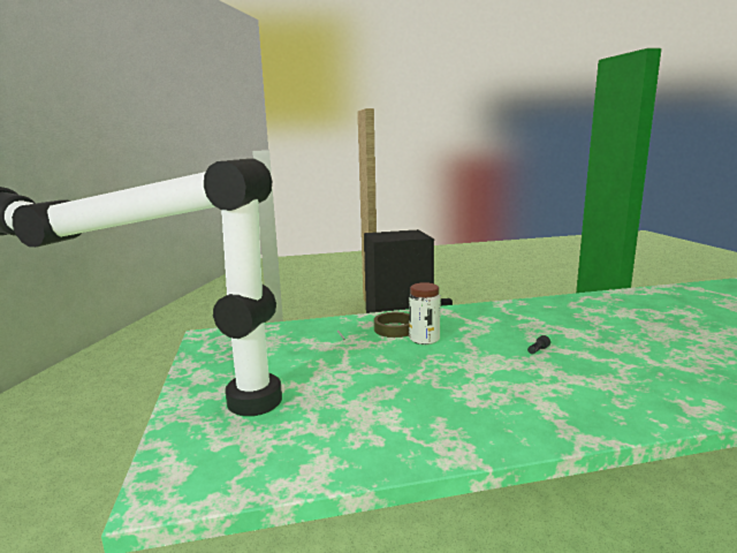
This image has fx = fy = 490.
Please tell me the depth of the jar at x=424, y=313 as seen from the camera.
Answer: Approximately 94.7 centimeters.
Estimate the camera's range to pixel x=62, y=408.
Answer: Approximately 240.9 centimeters.
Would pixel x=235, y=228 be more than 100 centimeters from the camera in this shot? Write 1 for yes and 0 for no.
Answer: 0
